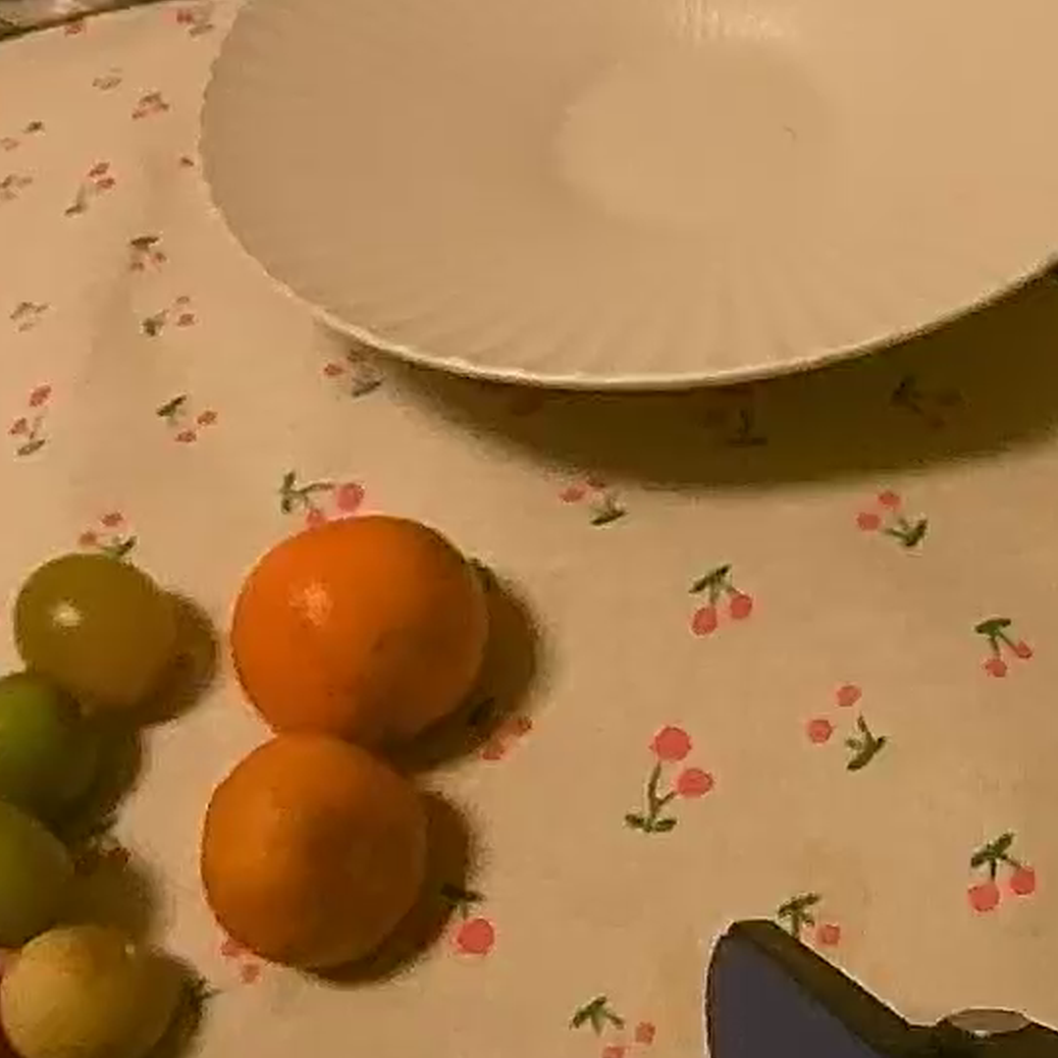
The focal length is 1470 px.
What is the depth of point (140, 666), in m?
0.264
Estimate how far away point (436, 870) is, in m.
0.236
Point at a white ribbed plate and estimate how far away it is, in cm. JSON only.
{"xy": [737, 77], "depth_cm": 31.5}
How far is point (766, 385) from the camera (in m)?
0.273
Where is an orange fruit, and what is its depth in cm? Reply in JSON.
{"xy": [366, 617], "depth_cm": 23.1}
